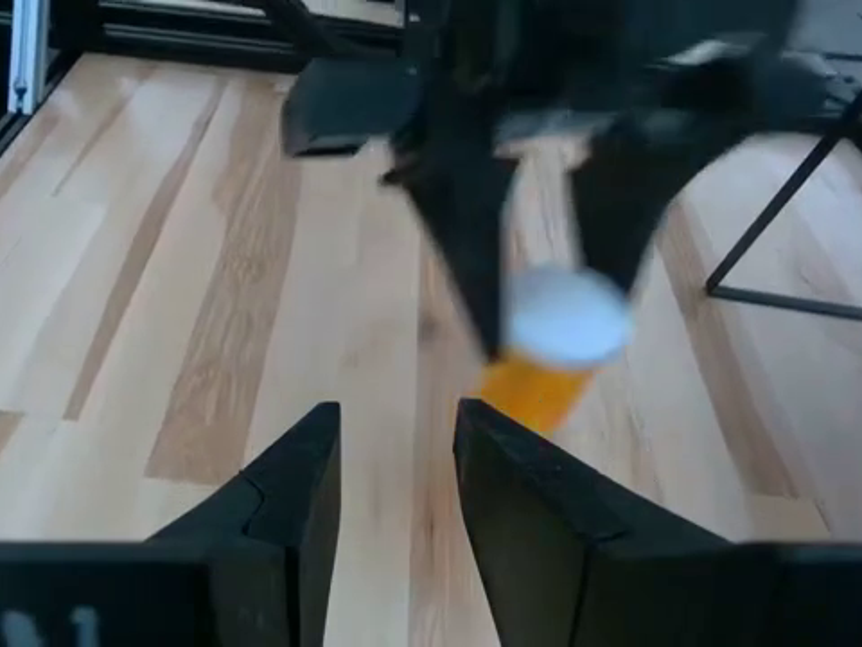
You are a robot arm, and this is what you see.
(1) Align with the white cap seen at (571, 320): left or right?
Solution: The answer is right.
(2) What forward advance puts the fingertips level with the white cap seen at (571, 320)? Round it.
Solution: 0.09 m more.
